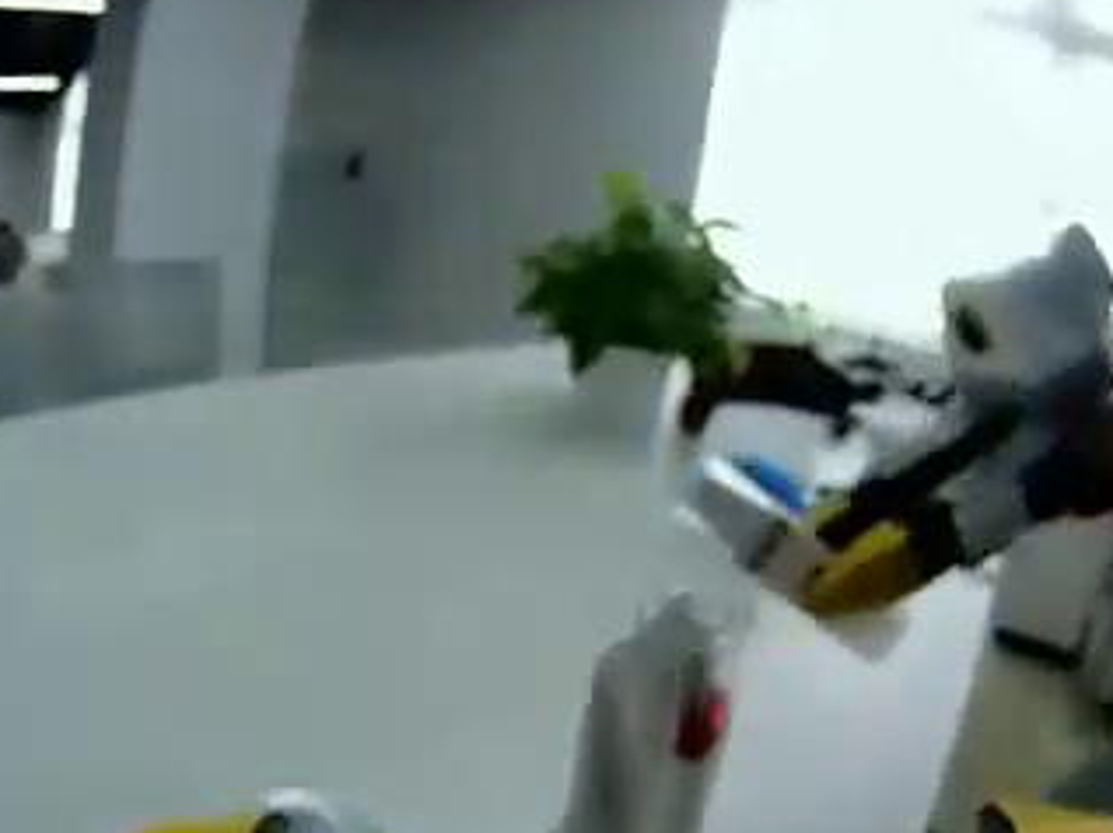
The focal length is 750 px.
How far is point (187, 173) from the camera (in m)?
2.172
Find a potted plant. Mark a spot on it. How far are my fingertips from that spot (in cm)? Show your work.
Where the fingertips would meet: at (594, 789), depth ≈ 12.4 cm
Potted plant: at (642, 288), depth ≈ 101.3 cm
Ahead = object depth - fingertip depth = 101.3 - 12.4 = 88.9 cm
Right of the fingertips ≈ 5.0 cm
Down from the fingertips ≈ -35.0 cm
Straight-line distance = √(ahead² + right² + down²) = √(88.9² + 5.0² + (-35.0)²) = 95.7 cm
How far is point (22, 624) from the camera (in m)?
0.416
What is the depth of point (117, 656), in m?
0.416
